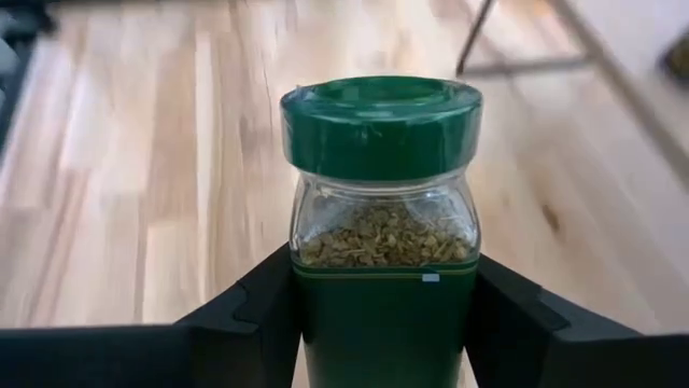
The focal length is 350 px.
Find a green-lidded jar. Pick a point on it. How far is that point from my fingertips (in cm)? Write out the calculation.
Where the fingertips would meet: pixel (379, 256), depth ≈ 10.9 cm
Green-lidded jar: pixel (381, 130), depth ≈ 6.2 cm
Forward = object depth − fingertip depth = 6.2 − 10.9 = -4.7 cm
Right of the fingertips ≈ -0.4 cm
Down from the fingertips ≈ -3.0 cm
Straight-line distance = √(forward² + right² + down²) = √((-4.7)² + (-0.4)² + (-3.0)²) = 5.6 cm
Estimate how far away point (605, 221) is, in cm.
31.8
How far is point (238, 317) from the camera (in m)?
0.060
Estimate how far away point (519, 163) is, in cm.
34.7
